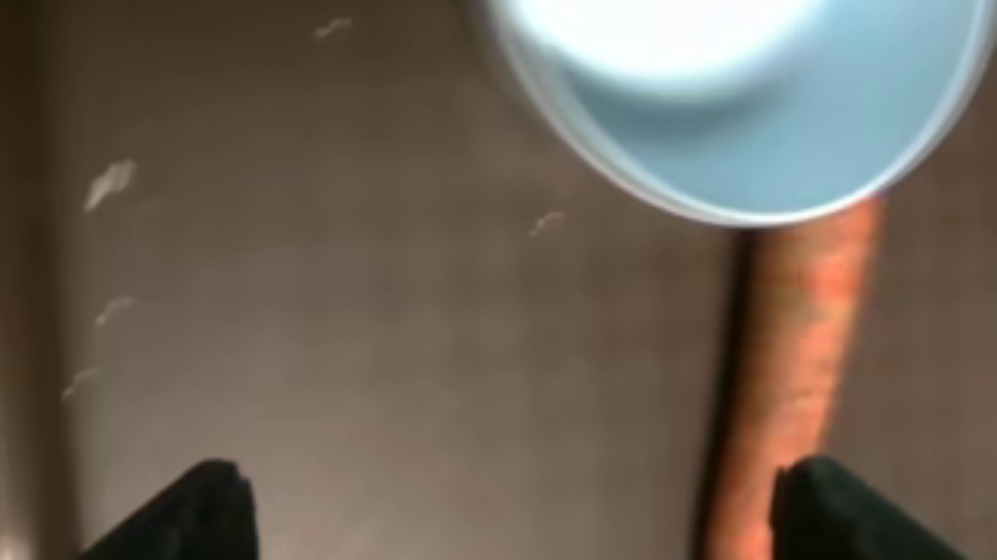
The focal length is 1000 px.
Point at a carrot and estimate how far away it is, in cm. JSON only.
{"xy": [810, 266], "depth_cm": 23.3}
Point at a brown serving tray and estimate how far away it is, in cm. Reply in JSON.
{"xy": [386, 312], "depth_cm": 22.3}
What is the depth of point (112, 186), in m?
0.201
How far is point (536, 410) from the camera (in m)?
0.237
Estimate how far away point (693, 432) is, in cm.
25.2
